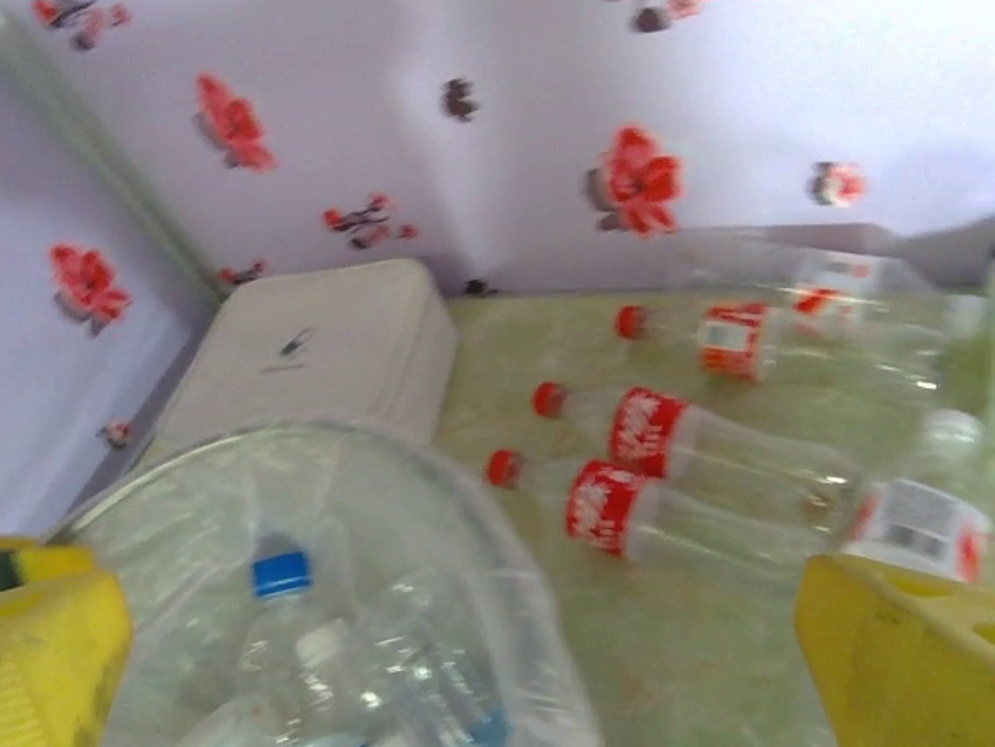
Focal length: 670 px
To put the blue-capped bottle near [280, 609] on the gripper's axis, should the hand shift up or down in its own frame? down
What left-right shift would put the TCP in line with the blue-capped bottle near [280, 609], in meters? left: 0.093
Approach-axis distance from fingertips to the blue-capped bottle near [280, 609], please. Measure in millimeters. 196
